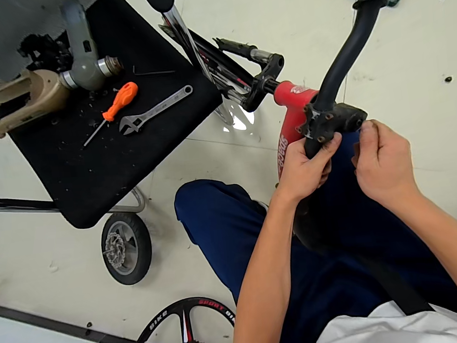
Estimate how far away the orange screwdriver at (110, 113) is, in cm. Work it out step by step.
Edge pixels: (137, 86), (83, 145)
Real span parallel to the image plane ≈ 18.8 cm
Apparent span = sqrt((137 - 83)^2 + (145 - 86)^2) = 80 px
Focal length ≈ 200 px
Depth = focal length * real span / apparent span = 200 * 18.8 / 80 = 47.0 cm
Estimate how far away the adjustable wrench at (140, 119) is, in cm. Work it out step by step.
Edge pixels: (118, 128), (192, 91)
Real span parallel to the image plane ≈ 19.2 cm
Apparent span = sqrt((192 - 118)^2 + (128 - 91)^2) = 83 px
Depth = focal length * real span / apparent span = 200 * 19.2 / 83 = 46.3 cm
